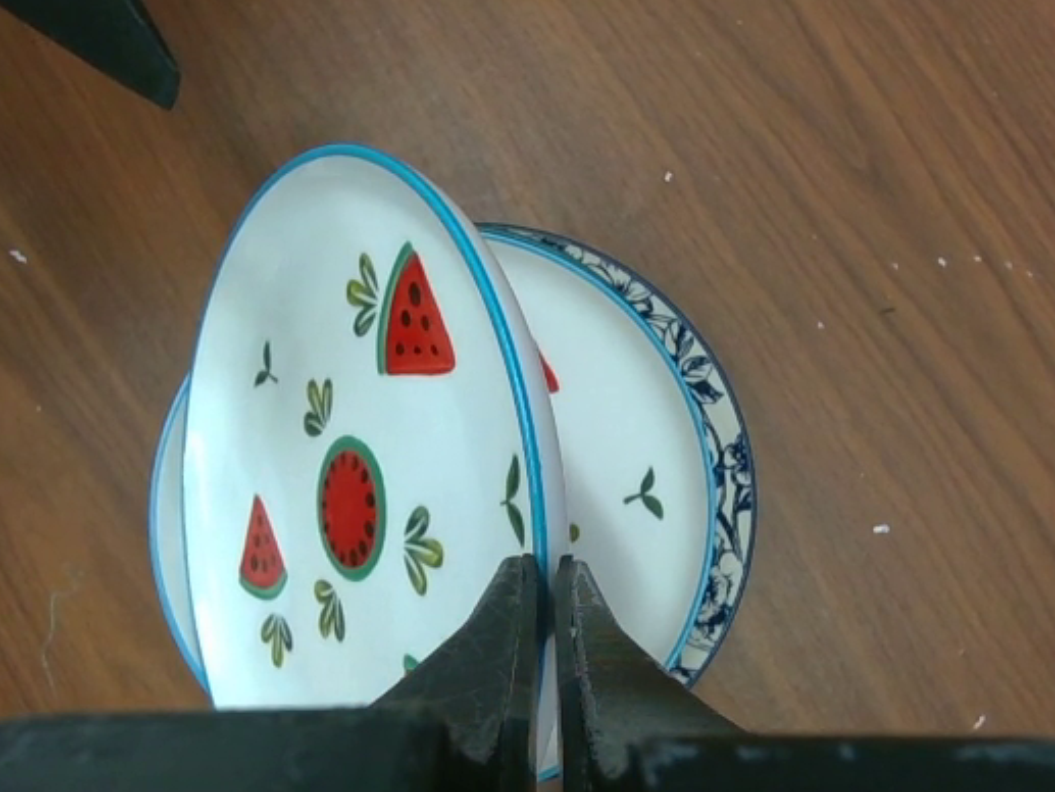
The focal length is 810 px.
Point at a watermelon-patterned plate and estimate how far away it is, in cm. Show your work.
Location: (654, 437)
Opposite edges: (593, 252), (706, 661)
Span in pixels = sqrt((706 - 593)^2 + (661 - 252)^2) = 424 px
Physical span: about 16.0 cm
Distance from the camera = focal length * physical span / span in pixels = 810 * 16.0 / 424 = 30.6 cm
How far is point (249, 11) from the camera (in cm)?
34.2
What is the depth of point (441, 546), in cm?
19.3
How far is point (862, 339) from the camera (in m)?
0.324
